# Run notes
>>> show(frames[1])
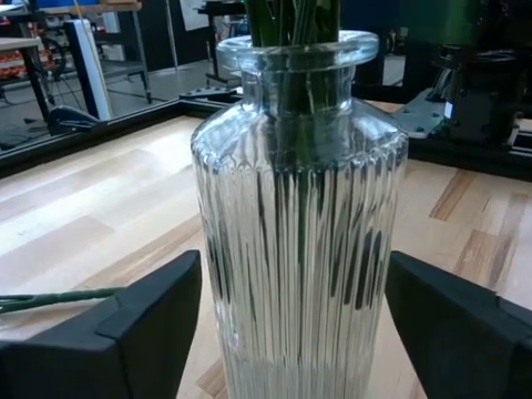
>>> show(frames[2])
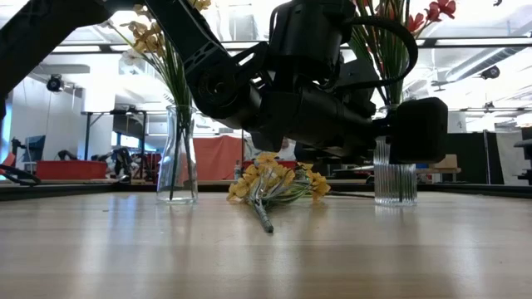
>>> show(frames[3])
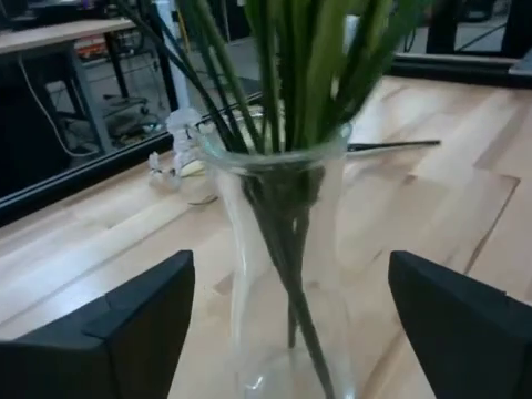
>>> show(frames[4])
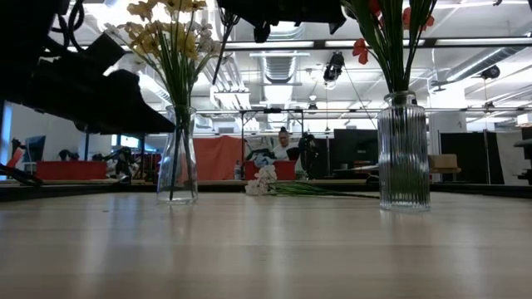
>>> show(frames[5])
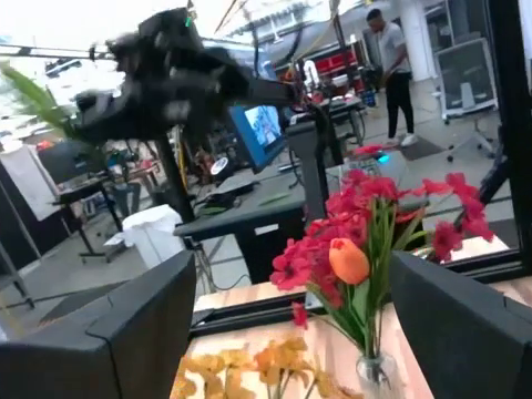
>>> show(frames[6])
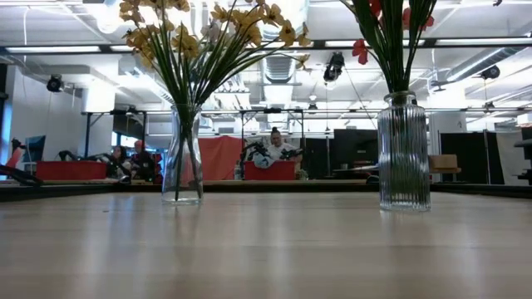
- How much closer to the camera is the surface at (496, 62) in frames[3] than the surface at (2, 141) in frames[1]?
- 6.7 ft
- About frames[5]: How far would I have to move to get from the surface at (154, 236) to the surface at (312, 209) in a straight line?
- 9.2 ft
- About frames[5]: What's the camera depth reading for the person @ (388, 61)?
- 13.6 ft
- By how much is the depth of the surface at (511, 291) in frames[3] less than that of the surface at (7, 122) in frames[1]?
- 9.3 ft
